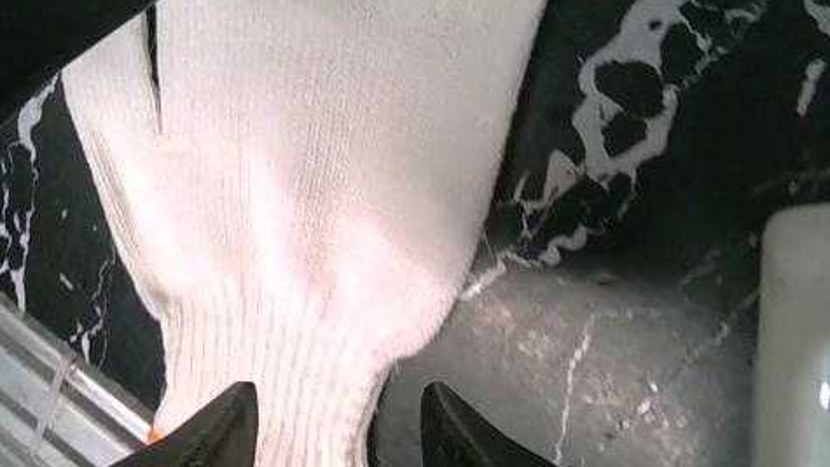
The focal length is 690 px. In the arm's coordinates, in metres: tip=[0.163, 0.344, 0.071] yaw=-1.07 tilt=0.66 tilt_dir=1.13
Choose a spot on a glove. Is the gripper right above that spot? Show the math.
Glove: at (297, 188)
Where the gripper would land: (418, 321)
Gap right in the picture: about -0.035 m
Gap up in the picture: about 0.035 m
Picture right, in the arm's axes = (cos(yaw), sin(yaw)) = (cos(-1.07), sin(-1.07)) = (0.480, -0.877)
Picture up, in the arm's axes = (-sin(yaw), cos(yaw)) = (0.877, 0.480)
Move = gap right * picture right + gap up * picture up = -0.035 * (0.480, -0.877) + 0.035 * (0.877, 0.480) = (0.014, 0.047) m
New position = tip + move = (0.163, 0.344) + (0.014, 0.047) = (0.177, 0.391) m
Length of the move = sqrt(0.014^2 + 0.047^2) = 0.049 m
Lined up (within 0.02 m)? 0.049 >= 0.02, so no
